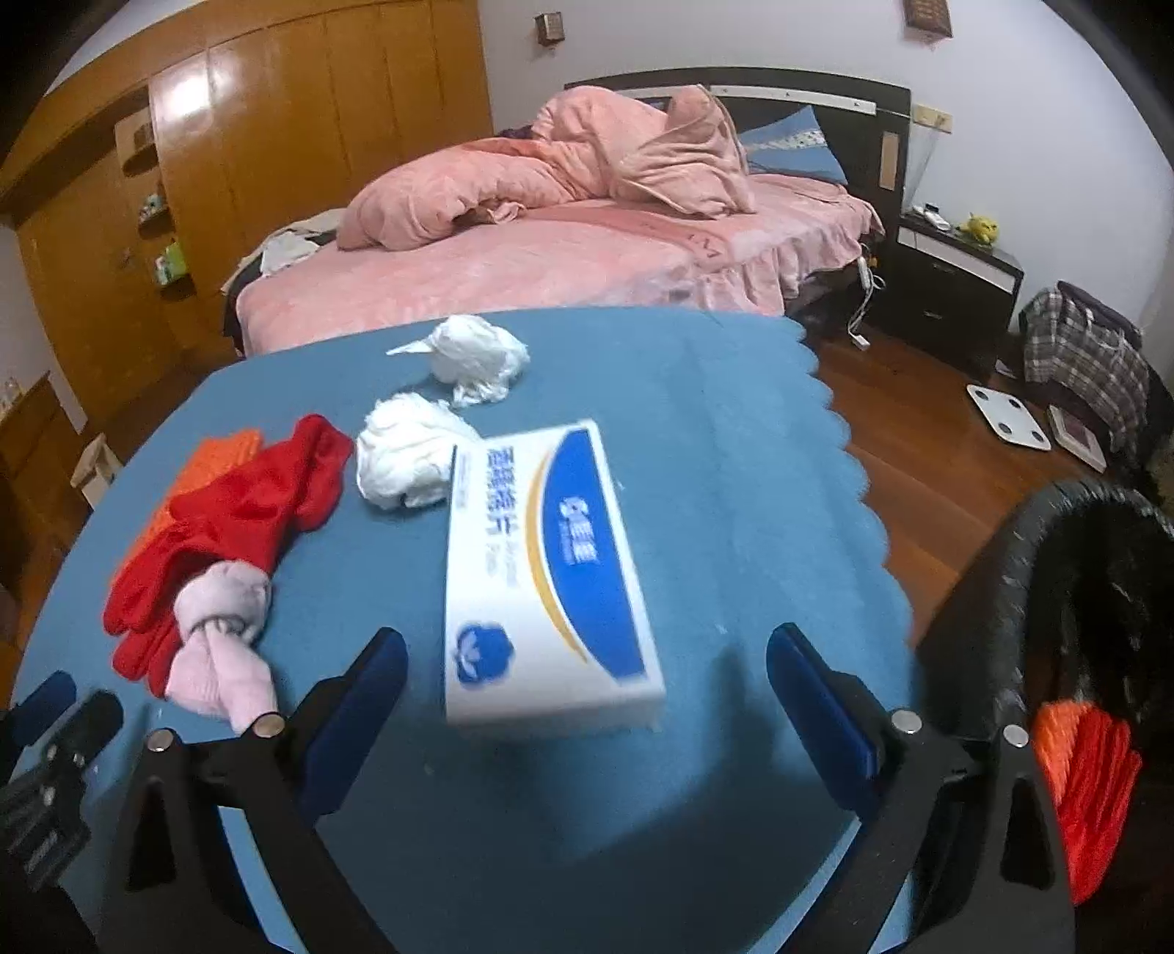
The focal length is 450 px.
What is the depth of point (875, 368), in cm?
118.4
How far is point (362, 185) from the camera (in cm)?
215.5
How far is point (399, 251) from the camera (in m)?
0.78
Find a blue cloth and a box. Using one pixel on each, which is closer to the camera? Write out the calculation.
Blue cloth: at (734, 456), depth ≈ 19.8 cm
Box: at (544, 572), depth ≈ 12.2 cm
Compare the depths: 12.2 < 19.8
Answer: box
